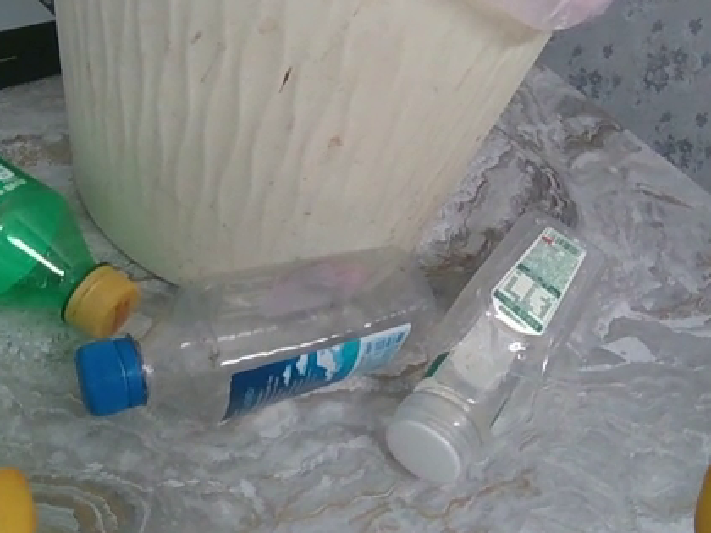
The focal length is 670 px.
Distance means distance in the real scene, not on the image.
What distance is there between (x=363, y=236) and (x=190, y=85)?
11.3cm

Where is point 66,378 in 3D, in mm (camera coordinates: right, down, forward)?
(-131, 51, 301)

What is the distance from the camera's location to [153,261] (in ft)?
1.120

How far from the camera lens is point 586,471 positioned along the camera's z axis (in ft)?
1.146

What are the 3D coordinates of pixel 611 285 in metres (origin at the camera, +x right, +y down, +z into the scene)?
(0.175, 0.013, 0.453)

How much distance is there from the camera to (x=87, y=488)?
27.3cm

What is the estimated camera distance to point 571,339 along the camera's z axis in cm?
40.9

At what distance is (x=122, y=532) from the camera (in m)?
0.266

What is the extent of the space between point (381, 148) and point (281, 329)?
0.088 metres

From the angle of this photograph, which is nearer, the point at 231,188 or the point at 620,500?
the point at 231,188

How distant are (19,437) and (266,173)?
0.152m

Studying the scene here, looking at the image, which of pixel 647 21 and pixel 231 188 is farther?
pixel 647 21

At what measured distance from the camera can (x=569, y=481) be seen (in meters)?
0.343

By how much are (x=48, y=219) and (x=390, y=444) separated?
184 millimetres

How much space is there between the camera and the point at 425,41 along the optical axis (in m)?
0.228

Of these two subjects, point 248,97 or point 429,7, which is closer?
point 429,7

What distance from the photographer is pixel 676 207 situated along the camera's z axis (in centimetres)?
54.1

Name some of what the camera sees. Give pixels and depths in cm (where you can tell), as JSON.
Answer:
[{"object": "clear white-capped bottle", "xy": [505, 330]}, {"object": "yellow cap", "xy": [102, 302], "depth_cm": 28.5}, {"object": "blue label", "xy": [297, 374], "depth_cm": 29.1}]
